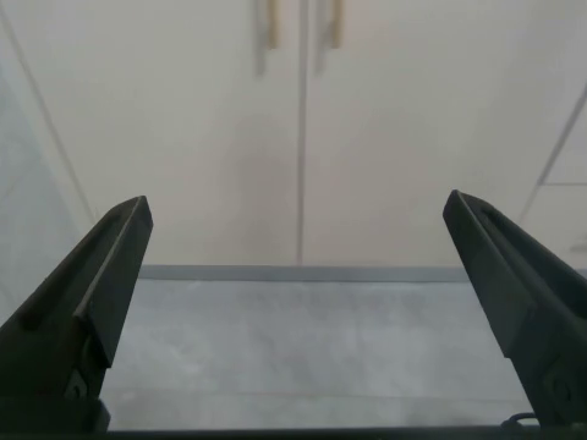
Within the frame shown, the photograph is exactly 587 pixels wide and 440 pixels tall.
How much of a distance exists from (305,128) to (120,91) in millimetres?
267

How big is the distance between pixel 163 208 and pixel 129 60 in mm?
256

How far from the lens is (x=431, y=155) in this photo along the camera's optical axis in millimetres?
624

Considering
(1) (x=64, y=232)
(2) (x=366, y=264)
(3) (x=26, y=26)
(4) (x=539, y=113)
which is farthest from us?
(2) (x=366, y=264)

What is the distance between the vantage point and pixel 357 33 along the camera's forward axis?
503 millimetres

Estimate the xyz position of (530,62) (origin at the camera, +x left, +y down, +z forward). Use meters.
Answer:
(-0.305, -0.203, 0.534)

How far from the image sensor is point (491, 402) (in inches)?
27.67

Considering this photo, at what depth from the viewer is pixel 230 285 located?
85.6 centimetres

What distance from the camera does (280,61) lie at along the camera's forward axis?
525mm

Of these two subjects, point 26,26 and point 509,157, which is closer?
point 26,26

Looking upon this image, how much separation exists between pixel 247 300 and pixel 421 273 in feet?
1.206

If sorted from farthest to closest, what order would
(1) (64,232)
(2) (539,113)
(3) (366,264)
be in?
(3) (366,264) → (1) (64,232) → (2) (539,113)

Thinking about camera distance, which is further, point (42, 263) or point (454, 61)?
point (42, 263)

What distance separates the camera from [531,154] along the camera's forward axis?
0.626 metres

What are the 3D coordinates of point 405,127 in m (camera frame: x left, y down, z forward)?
(-0.161, -0.134, 0.591)

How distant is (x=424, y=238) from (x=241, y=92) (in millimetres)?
421

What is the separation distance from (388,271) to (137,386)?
536 millimetres

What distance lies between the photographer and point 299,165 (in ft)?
2.083

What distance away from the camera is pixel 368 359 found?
75.3 cm

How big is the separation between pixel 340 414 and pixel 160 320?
1.279ft

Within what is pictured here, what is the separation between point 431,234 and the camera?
2.408 ft

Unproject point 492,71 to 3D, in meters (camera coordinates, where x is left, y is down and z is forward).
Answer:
(-0.260, -0.195, 0.540)

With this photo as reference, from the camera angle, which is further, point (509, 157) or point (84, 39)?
point (509, 157)
